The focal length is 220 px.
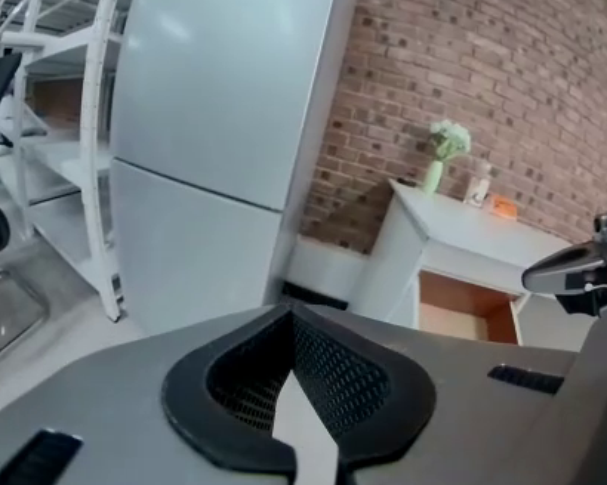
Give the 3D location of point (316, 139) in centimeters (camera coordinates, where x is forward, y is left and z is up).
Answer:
(59.7, -4.0, 29.3)

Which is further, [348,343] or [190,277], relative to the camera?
[190,277]

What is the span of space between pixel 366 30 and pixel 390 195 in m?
0.72

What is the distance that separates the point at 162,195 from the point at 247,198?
22.5 centimetres

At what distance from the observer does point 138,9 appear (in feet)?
0.86

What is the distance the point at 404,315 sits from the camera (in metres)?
0.48

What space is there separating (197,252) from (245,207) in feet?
0.60

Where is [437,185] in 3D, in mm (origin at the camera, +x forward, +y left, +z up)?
(789, -523, 202)

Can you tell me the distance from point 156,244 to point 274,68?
514 mm

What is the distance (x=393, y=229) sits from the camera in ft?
2.41

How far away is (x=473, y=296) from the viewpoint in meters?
0.50

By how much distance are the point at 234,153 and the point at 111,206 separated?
1.507 feet

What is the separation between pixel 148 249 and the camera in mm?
546

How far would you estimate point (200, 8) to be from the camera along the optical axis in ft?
0.85

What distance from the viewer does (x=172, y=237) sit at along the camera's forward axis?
1.649 feet

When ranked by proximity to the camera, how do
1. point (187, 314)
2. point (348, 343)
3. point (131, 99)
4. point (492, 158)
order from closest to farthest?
point (348, 343) → point (131, 99) → point (187, 314) → point (492, 158)

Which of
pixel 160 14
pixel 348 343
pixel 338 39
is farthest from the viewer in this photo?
pixel 338 39

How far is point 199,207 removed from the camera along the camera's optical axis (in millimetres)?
446

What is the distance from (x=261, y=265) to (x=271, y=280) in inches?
4.07

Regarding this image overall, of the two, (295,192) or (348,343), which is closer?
(348,343)

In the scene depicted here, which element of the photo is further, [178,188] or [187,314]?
[187,314]

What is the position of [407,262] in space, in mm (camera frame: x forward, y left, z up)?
(516, -244, -52)

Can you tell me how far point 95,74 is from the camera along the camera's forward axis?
1.065ft
